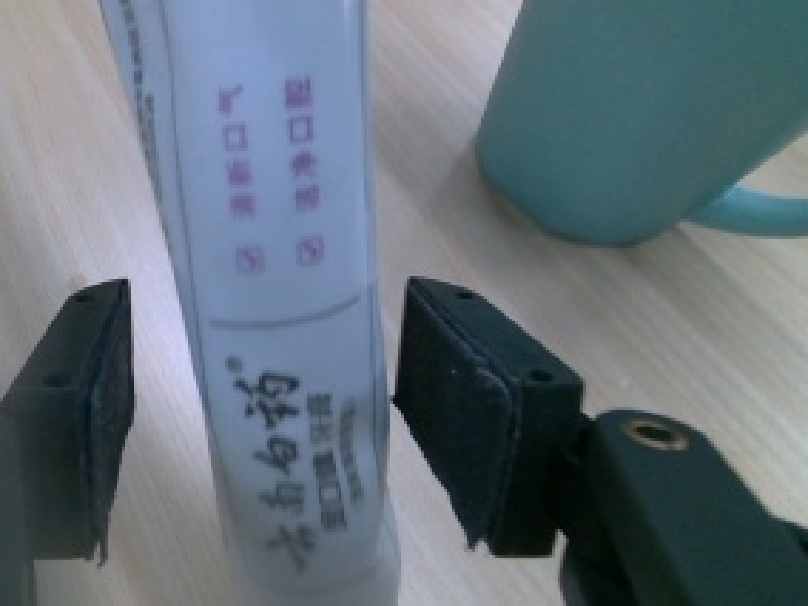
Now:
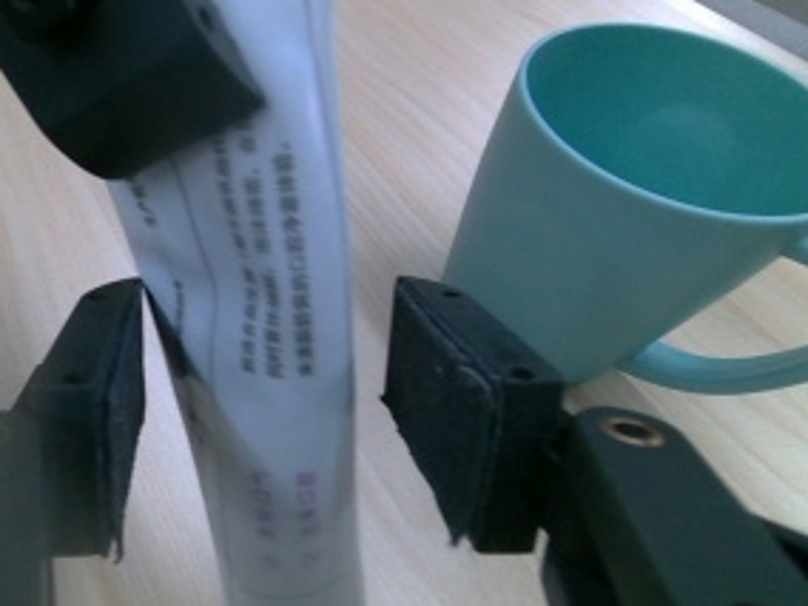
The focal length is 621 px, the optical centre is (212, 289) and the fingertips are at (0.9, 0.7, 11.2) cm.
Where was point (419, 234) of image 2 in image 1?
[451, 89]
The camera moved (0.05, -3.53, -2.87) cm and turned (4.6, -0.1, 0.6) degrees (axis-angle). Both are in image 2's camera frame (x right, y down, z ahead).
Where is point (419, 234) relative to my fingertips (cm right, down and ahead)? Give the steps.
Match in image 1: (451, 89)
Lens distortion: small
With the camera's turn undone = (451, 89) rotated by (-4.6, 0.1, -0.6) degrees = (445, 140)
Shift in y = 140 - 234 = -94 px
Pixels from centre = 140 - 289 = -149 px
Depth = (focal length * move down - pixels from centre * move ahead) / shift = (621 * (-3.53) - (-149) * (-2.87)) / (-94) = (-2192.13 - 427.63) / (-94) = -2619.76 / (-94) = 27.9 cm
Right of the camera = (x - centre x) * depth / focal length = (419 - 212) * 27.9 / 621 = 9.3 cm
Down from the camera = (y - centre y) * depth / focal length = (234 - 289) * 27.9 / 621 = -2.5 cm
From the fingertips = (right, down, depth) - fingertips = (9.3, -2.5, 27.9) - (0.9, 0.7, 11.2) = (8.4, -3.2, 16.7) cm
Between the fingers? no
